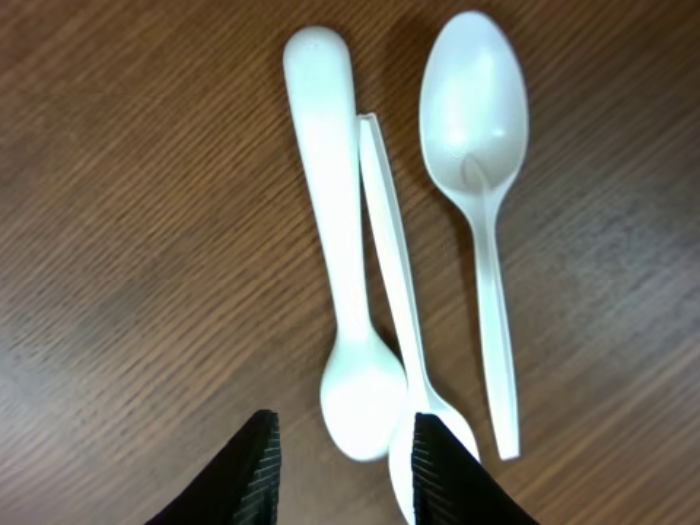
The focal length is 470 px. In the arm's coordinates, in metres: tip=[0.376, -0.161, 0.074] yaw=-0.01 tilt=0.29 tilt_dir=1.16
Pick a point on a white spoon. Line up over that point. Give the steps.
White spoon: pixel (426, 401)
Spot straight below the gripper: (320, 318)
Error right in the picture ≈ 0.040 m
Error up in the picture ≈ -0.033 m
Picture right, in the arm's axes = (cos(yaw), sin(yaw)) = (cos(-0.01), sin(-0.01)) = (1.000, -0.010)
Picture up, in the arm's axes = (-sin(yaw), cos(yaw)) = (0.010, 1.000)
Move = error right × picture right + error up × picture up = 0.040 × (1.000, -0.010) + (-0.033) × (0.010, 1.000) = (0.040, -0.033) m
New position = tip + move = (0.376, -0.161) + (0.040, -0.033) = (0.416, -0.194) m
Distance to move = √(0.040² + (-0.033)²) = 0.052 m
Lined up already (within 0.02 m)? 0.052 ≥ 0.02, so no
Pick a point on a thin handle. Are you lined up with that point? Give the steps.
Thin handle: pixel (315, 60)
Spot straight below the gripper: (320, 318)
Error right in the picture ≈ -0.002 m
Error up in the picture ≈ 0.090 m
Picture right, in the arm's axes = (cos(yaw), sin(yaw)) = (cos(-0.01), sin(-0.01)) = (1.000, -0.010)
Picture up, in the arm's axes = (-sin(yaw), cos(yaw)) = (0.010, 1.000)
Move = error right × picture right + error up × picture up = -0.002 × (1.000, -0.010) + 0.090 × (0.010, 1.000) = (-0.001, 0.090) m
New position = tip + move = (0.376, -0.161) + (-0.001, 0.090) = (0.375, -0.071) m
Distance to move = √((-0.001)² + 0.090²) = 0.090 m
Lined up (within 0.02 m)? 0.090 ≥ 0.02, so no
